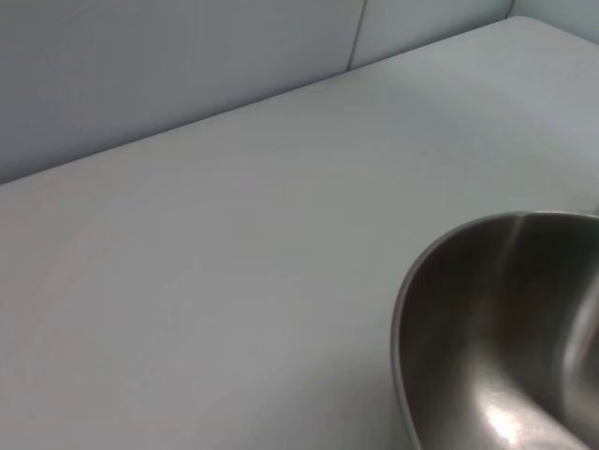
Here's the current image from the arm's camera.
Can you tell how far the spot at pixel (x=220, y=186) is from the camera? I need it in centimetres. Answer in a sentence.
I'd say 39.6 cm.
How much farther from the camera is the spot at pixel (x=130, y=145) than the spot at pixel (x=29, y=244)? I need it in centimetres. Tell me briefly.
8.7 cm.
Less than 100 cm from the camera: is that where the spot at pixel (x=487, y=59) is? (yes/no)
Yes
